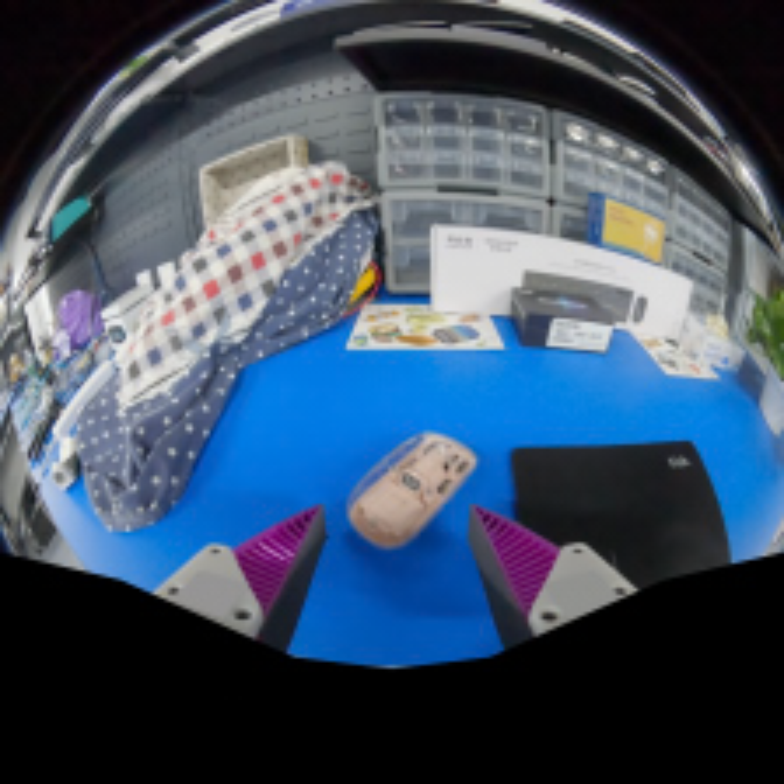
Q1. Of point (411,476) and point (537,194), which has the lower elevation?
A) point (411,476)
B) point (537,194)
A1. A

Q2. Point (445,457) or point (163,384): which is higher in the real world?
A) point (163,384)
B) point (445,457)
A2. A

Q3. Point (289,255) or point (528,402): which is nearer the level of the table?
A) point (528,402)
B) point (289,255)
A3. A

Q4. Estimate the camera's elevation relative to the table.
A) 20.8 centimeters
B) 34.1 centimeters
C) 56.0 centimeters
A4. A

